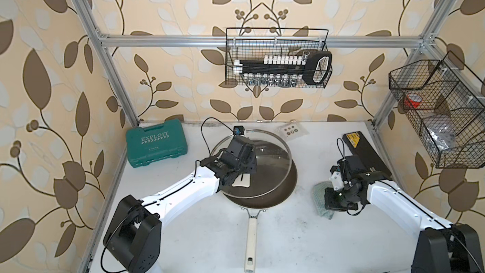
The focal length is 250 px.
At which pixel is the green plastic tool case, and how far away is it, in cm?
(149, 143), 108.5 cm
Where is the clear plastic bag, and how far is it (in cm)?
(443, 135), 74.3 cm
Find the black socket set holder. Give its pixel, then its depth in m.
(315, 67), 0.853 m
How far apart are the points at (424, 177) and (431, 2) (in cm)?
61.0
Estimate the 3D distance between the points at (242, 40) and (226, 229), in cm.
68.0
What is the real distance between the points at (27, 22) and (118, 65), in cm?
38.1
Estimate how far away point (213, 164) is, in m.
0.620
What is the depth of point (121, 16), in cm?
88.9
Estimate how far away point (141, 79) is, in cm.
108.6
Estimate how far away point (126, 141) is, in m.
1.086
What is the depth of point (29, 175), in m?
0.651
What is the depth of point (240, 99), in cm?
115.9
